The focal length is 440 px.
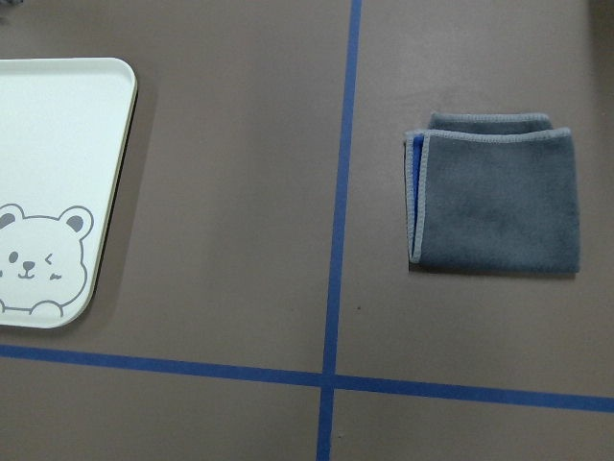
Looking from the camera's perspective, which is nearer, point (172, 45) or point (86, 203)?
point (86, 203)

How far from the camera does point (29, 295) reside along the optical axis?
0.386 meters

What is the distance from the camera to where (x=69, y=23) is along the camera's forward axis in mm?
478

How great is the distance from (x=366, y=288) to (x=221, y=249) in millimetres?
127

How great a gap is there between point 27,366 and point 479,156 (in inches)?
16.34

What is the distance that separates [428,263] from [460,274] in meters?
0.028

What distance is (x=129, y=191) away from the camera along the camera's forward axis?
0.408 m

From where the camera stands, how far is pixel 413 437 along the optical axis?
320 mm

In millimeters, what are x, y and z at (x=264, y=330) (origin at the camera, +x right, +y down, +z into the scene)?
(-35, 81, 355)

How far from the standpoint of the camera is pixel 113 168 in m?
0.407

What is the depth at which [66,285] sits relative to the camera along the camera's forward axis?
1.263 feet

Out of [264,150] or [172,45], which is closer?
[264,150]

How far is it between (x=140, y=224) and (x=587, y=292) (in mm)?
371

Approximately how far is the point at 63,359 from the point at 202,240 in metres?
0.150

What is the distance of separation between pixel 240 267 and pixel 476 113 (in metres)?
0.245

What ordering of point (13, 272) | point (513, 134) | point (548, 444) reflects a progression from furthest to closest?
point (13, 272) → point (513, 134) → point (548, 444)

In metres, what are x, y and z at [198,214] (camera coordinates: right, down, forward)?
(-0.097, -0.013, 0.393)

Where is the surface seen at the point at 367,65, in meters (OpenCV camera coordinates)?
(0.056, -0.154, 0.418)

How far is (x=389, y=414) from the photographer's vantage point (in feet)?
1.072

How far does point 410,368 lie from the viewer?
1.097 feet

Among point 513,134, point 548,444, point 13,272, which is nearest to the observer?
point 548,444

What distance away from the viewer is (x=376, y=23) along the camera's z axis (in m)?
0.431

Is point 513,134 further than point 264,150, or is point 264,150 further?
point 264,150
